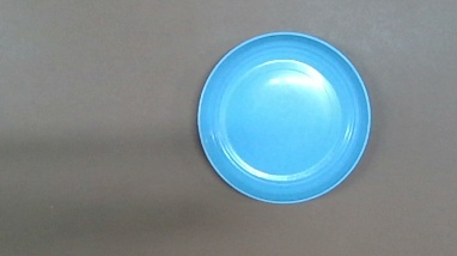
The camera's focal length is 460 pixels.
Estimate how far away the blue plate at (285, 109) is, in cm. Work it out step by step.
True span ~ 19.8 cm
Edges: (197, 117), (370, 117)
Apparent span = 370 - 197 = 173 px
Depth = focal length * true span / apparent span = 460 * 19.8 / 173 = 52.6 cm
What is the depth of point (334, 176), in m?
0.543
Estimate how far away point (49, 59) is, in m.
0.553
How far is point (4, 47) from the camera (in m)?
0.553
